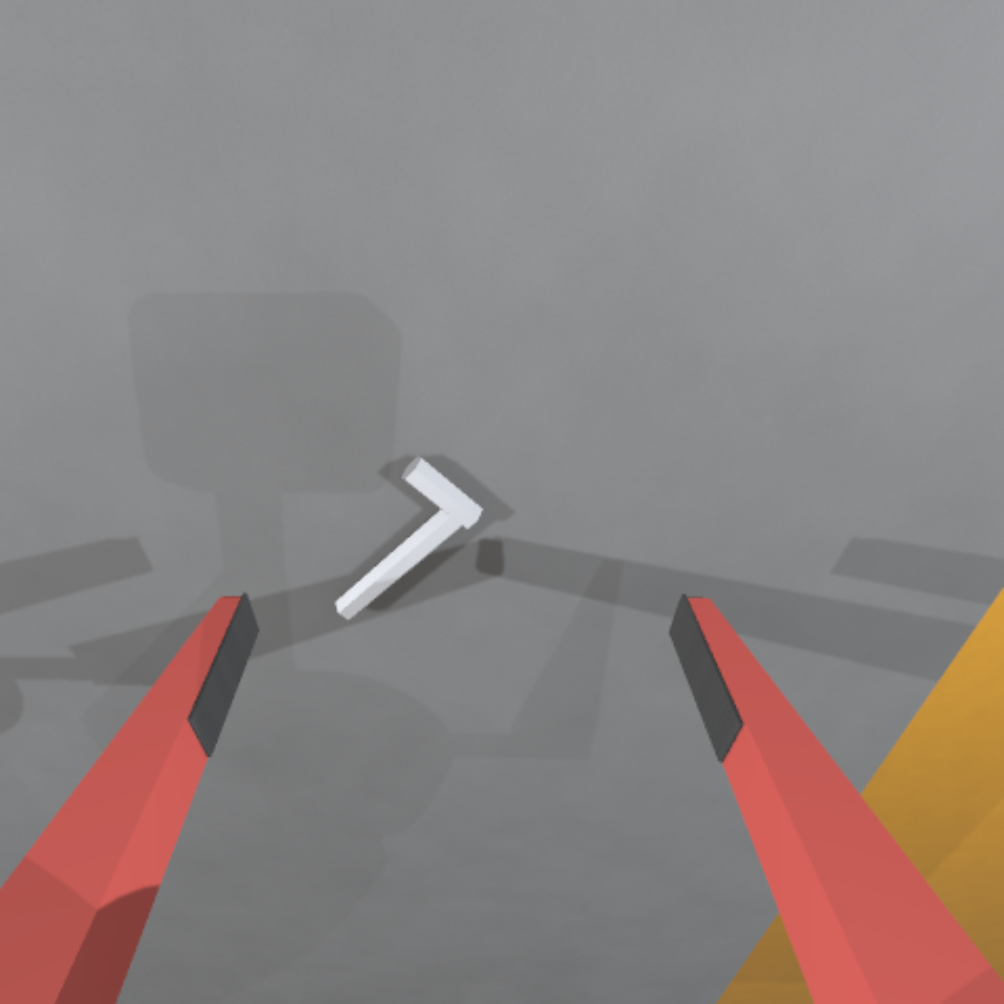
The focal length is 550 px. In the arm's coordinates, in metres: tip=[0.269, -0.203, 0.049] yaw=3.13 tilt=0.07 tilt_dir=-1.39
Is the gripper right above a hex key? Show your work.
Hex key: pixel (419, 540)
Where the gripper would land: (463, 522)
Offset right in the picture ≈ -0.014 m
Offset up in the picture ≈ -0.002 m
Picture right, in the arm's axes = (cos(yaw), sin(yaw)) = (cos(3.13), sin(3.13)) = (-1.000, 0.012)
Picture up, in the arm's axes = (-sin(yaw), cos(yaw)) = (-0.012, -1.000)
Move = offset right * picture right + offset up * picture up = -0.014 * (-1.000, 0.012) + (-0.002) * (-0.012, -1.000) = (0.014, 0.002) m
Goal = tip + move = (0.269, -0.203) + (0.014, 0.002) = (0.283, -0.201) m
Distance to move = sqrt(0.014^2 + 0.002^2) = 0.014 m
Lined up (within 0.02 m)? 0.014 < 0.02, so yes
